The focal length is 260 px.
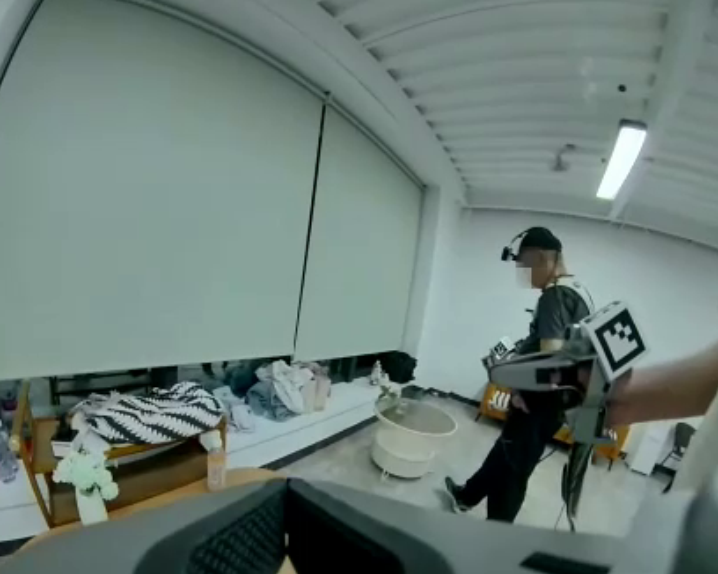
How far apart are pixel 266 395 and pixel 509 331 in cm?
328.0

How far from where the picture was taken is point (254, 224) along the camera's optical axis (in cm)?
142.8

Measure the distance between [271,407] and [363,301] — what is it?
129.1cm

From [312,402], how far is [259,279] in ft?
2.910

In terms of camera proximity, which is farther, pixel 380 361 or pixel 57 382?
pixel 380 361

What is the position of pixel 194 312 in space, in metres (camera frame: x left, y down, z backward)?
(0.805, 0.099, -1.149)

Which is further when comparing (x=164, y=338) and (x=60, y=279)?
(x=164, y=338)

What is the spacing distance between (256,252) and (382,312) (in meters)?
1.622

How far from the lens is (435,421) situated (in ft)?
6.228

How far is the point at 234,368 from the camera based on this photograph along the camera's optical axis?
1696mm

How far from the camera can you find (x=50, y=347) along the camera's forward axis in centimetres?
58.6

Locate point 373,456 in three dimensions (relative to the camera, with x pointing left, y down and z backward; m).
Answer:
(-0.170, 1.255, -1.769)

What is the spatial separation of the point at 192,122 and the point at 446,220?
3.080 metres

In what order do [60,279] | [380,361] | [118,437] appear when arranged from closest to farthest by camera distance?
[118,437]
[60,279]
[380,361]

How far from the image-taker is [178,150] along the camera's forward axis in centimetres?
104.5

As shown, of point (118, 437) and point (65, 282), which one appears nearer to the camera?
point (118, 437)

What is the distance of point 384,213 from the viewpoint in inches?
103.43

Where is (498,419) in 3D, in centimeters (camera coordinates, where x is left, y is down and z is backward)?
(-190.6, 160.5, -315.3)

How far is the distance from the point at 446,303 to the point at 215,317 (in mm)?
3218

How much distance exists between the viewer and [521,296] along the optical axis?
11.590 feet

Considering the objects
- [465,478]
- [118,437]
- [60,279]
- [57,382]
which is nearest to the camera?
[118,437]

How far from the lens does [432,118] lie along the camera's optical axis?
252.5 centimetres

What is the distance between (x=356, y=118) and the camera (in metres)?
2.135
